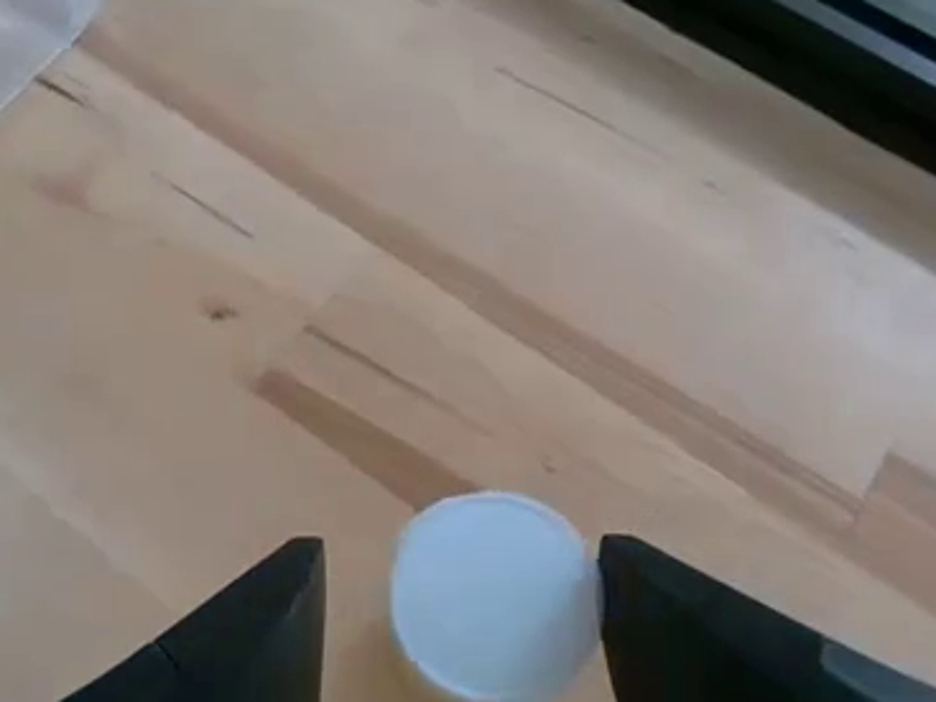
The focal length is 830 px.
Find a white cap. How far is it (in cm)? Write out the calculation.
Position in the image: (493, 601)
Opposite edges: (388, 598), (600, 598)
Size in pixels = 600 - 388 = 212 px
Actual size ~ 2.6 cm
Depth = focal length * actual size / size in pixels = 830 * 2.6 / 212 = 10.2 cm
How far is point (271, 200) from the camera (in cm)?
18.2
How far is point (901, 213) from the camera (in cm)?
18.3
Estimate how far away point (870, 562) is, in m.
0.160
